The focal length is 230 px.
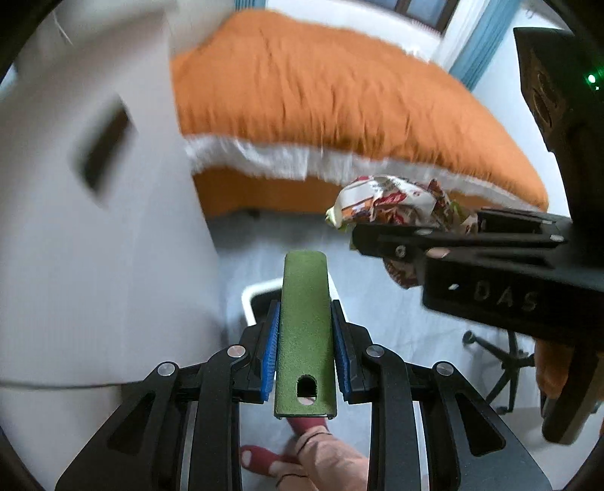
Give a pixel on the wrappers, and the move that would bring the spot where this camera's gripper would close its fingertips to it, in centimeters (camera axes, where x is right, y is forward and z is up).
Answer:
(393, 204), offset (4.5, -2.5, 5.8)

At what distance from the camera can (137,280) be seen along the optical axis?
0.579ft

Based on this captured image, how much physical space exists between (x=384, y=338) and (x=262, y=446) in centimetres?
58.1

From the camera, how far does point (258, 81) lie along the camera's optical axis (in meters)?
0.453

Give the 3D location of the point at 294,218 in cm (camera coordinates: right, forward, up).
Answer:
(-2.7, 92.5, 13.7)

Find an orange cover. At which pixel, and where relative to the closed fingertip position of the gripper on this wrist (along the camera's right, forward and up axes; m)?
(332,94), offset (0.081, 0.361, 0.437)

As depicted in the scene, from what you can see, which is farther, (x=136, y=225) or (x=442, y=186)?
(x=442, y=186)

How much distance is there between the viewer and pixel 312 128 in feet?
1.479

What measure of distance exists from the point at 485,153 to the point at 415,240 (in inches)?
34.38

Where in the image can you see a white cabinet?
[94, 227]

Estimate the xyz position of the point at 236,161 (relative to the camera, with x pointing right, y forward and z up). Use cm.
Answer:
(-14.3, 46.9, 19.9)

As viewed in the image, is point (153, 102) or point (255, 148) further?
point (255, 148)

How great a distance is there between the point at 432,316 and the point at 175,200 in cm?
98.7

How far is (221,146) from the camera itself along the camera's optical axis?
1.410ft

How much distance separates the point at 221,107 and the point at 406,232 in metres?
0.475

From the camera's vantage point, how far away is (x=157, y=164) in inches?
8.24

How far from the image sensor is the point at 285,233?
890 millimetres

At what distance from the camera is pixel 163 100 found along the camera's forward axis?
0.617 feet

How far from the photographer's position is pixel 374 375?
0.066m

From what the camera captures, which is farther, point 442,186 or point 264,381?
point 442,186
